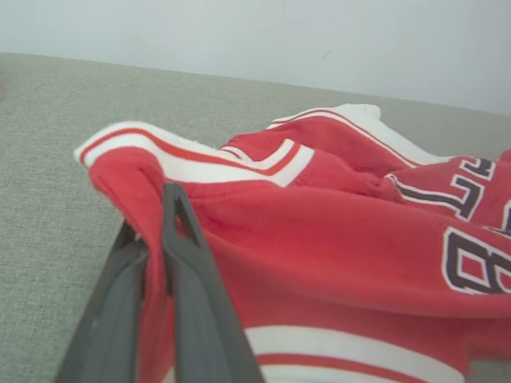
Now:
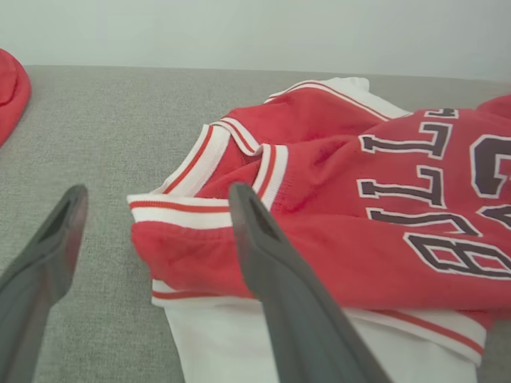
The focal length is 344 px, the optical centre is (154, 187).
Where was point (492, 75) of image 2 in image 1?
[488, 104]
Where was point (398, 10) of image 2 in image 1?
[403, 27]
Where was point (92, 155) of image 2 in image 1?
[59, 181]
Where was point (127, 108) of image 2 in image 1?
[106, 120]
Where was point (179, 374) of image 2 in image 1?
out of view
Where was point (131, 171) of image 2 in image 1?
[106, 208]
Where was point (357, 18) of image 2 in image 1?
[361, 32]
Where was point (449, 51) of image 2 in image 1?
[449, 75]
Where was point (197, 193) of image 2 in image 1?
hidden
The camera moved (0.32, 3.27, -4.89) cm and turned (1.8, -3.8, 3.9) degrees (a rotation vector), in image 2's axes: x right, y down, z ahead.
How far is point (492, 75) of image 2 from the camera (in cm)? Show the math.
Match in image 1: (488, 104)
Lens distortion: too large to triangulate
Depth by eye ≈ 60.4 cm
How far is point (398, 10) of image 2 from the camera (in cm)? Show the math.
Match in image 1: (403, 27)
Lens distortion: too large to triangulate
Depth by eye ≈ 55.5 cm
